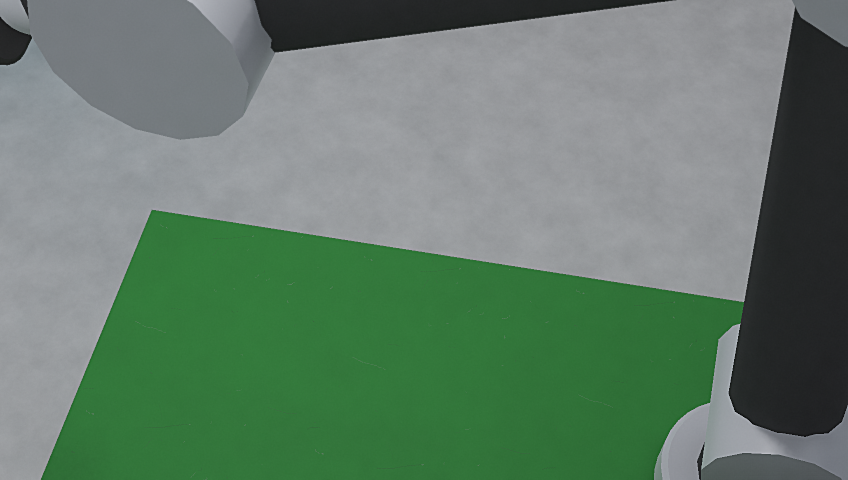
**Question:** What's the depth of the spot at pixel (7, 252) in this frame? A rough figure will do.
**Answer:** 1718 millimetres

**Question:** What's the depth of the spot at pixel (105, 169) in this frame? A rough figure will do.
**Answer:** 1822 millimetres

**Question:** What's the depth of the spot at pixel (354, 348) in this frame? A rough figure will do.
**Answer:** 844 millimetres

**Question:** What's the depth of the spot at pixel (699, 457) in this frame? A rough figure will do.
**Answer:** 749 millimetres

